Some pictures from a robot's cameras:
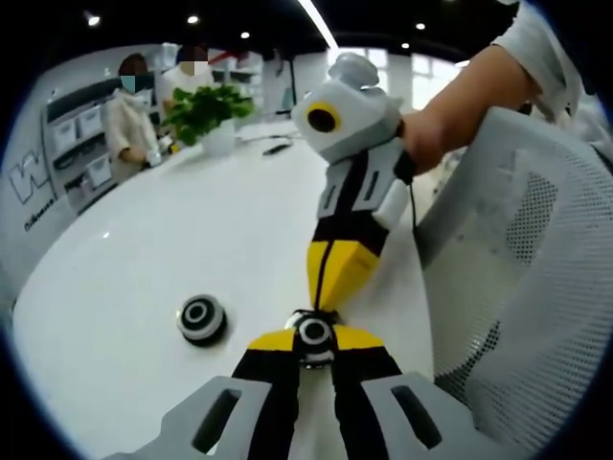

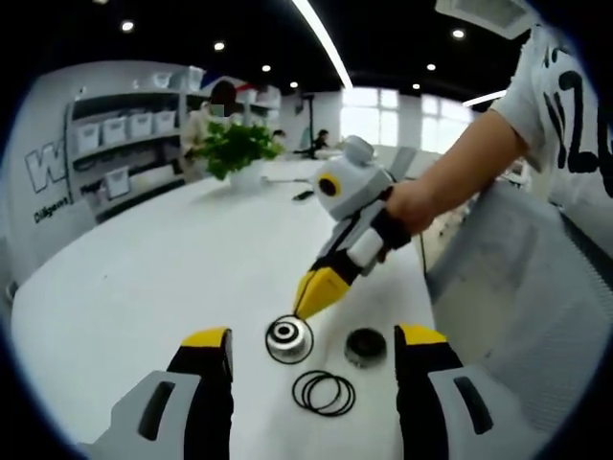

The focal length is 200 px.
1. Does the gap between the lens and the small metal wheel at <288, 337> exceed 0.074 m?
yes
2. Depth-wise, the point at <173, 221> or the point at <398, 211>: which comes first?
the point at <398, 211>
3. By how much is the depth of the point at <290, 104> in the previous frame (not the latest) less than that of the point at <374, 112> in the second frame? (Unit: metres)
2.568 m
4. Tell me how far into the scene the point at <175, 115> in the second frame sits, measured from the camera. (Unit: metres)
1.720 m
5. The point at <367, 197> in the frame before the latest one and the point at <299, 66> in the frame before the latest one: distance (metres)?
5.514 m
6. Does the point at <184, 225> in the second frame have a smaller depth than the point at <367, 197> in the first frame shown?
no
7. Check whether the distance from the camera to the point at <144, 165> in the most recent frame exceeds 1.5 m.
yes
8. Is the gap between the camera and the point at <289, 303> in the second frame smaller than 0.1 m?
no
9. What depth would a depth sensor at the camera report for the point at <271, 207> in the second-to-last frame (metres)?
0.295 m
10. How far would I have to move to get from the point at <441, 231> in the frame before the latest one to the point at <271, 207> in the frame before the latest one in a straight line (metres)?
0.231 m
